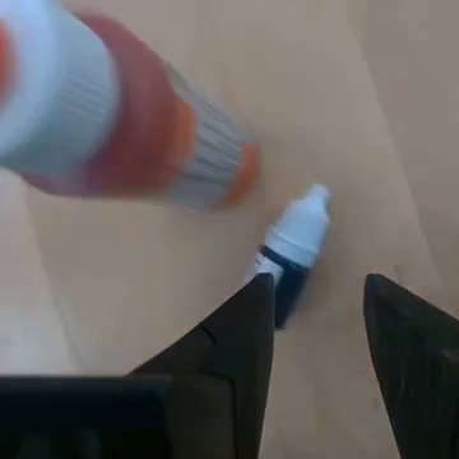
**Question:** If the items were numbered upward starting from the bottom of the picture, which of the tall orange bottle at column 69, row 117 or the tiny dark vial at column 288, row 250 gets the larger number?
**Answer:** the tall orange bottle

**Question:** A curtain is lowered over the photo from its top edge. Which of the tiny dark vial at column 288, row 250 or the tall orange bottle at column 69, row 117 gets covered first?
**Answer:** the tall orange bottle

**Question:** Suppose the tiny dark vial at column 288, row 250 and the tall orange bottle at column 69, row 117 traded spots. Would the tiny dark vial at column 288, row 250 then be farther from the camera than the tall orange bottle at column 69, row 117?
**Answer:** no

**Question:** Suppose the tall orange bottle at column 69, row 117 stays put and the tiny dark vial at column 288, row 250 is blown away from it. Would the tiny dark vial at column 288, row 250 drift to the right in the photo?
**Answer:** yes

**Question:** Once the photo is flipped left to right, which side of the frame holds the tall orange bottle at column 69, row 117, right or left?
**Answer:** right

